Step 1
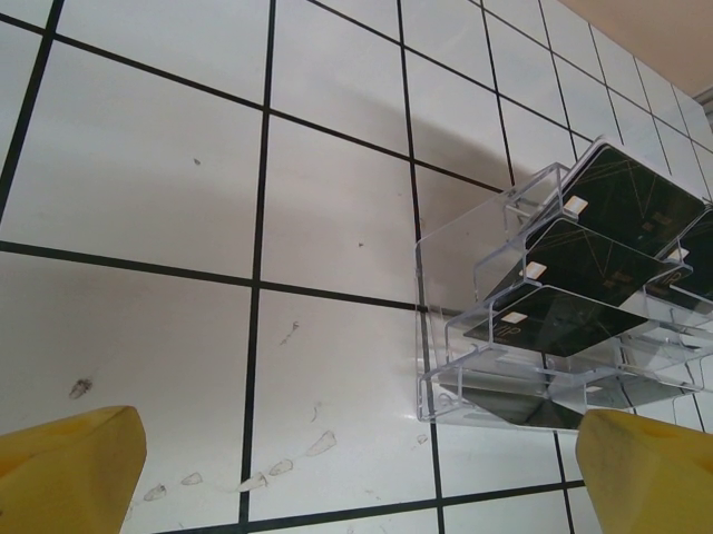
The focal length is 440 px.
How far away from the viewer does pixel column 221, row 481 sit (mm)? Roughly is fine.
171
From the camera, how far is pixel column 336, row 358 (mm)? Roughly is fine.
214
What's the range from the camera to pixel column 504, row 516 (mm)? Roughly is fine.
235
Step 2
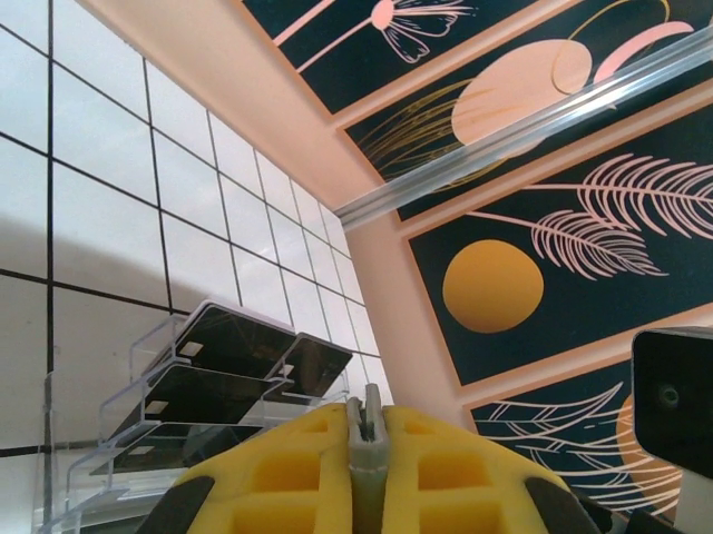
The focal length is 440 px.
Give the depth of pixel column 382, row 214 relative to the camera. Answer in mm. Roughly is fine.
946
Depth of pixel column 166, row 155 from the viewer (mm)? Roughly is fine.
443
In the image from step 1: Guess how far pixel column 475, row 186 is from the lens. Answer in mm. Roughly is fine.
314
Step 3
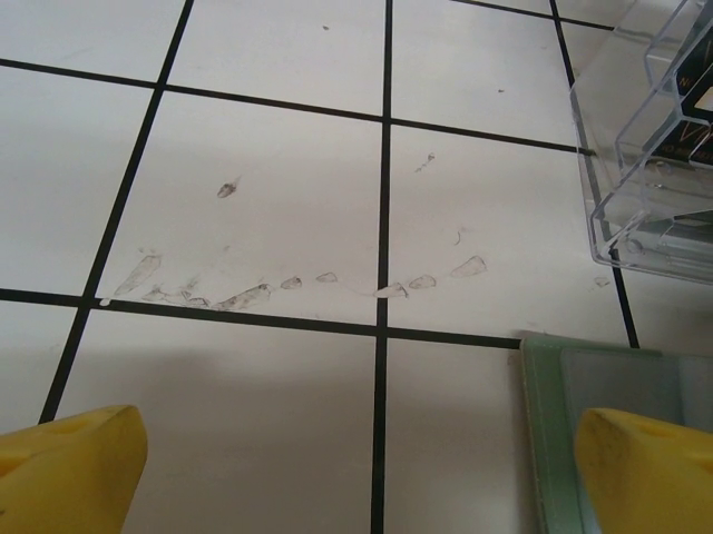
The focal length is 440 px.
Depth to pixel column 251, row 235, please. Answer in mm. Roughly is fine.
164
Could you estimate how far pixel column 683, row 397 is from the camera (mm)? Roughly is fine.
160
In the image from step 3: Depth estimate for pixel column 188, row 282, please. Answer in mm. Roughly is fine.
152
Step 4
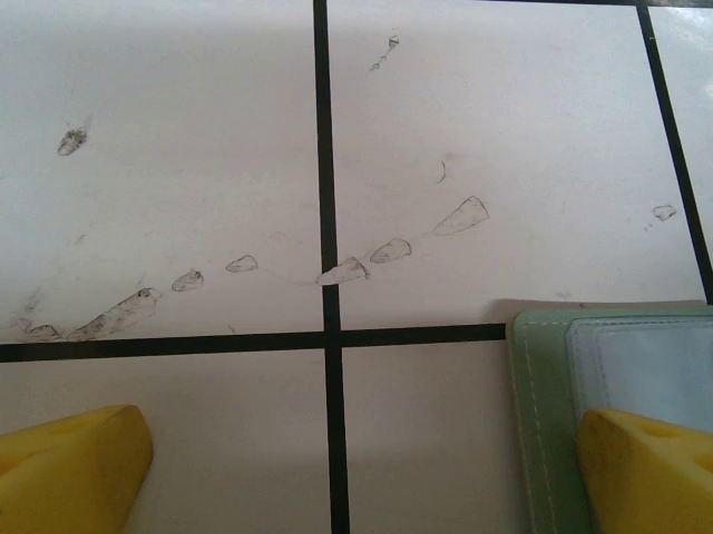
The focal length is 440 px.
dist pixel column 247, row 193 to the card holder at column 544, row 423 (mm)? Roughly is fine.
89
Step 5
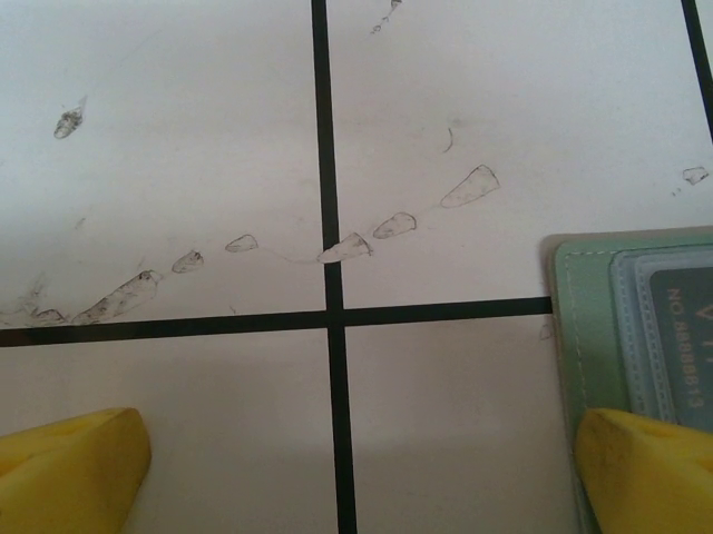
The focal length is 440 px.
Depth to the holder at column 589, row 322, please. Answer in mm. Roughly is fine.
99
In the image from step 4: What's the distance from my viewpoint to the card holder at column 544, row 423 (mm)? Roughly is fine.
101
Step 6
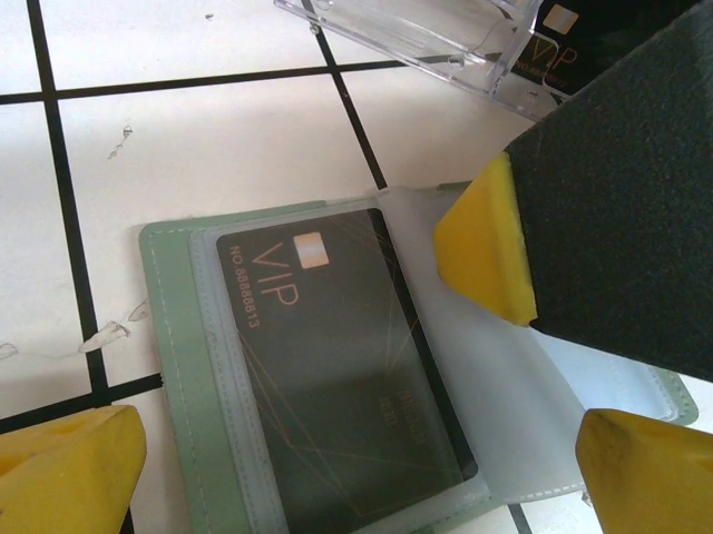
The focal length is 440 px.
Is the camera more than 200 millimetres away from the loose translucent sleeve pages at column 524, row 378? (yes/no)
No
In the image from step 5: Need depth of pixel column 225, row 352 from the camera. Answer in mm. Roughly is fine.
98
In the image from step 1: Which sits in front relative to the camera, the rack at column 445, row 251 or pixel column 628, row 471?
pixel column 628, row 471
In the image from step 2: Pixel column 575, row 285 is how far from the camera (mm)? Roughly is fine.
760
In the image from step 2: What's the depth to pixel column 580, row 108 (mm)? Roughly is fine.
826
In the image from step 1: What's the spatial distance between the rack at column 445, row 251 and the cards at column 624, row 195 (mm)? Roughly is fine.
104
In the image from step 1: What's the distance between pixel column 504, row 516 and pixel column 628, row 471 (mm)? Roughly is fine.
188
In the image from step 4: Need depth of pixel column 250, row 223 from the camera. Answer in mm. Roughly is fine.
107
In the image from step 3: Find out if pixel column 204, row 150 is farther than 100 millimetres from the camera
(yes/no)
Yes
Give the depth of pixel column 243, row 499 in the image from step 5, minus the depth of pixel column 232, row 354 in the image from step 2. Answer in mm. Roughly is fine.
-166
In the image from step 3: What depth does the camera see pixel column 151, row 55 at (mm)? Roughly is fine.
194
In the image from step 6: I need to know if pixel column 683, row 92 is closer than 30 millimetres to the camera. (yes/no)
No
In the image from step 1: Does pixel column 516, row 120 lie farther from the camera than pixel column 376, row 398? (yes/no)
Yes
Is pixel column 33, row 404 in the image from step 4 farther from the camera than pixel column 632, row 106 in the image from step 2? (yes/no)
No
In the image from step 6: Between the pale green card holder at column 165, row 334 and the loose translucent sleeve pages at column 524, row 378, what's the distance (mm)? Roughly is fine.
107
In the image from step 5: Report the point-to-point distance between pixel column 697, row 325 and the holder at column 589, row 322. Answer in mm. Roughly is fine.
22
